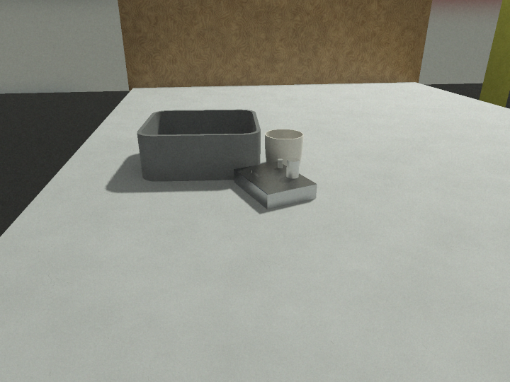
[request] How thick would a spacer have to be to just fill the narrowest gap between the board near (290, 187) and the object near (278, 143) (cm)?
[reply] 1.3
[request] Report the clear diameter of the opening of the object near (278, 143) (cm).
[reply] 4.9
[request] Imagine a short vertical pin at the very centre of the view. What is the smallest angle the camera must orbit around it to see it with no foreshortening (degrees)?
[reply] 24
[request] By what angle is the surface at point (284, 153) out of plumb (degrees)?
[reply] 3
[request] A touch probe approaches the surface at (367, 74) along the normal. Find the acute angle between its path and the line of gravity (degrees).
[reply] 90
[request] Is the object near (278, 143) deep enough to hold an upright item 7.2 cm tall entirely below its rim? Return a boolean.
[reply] False
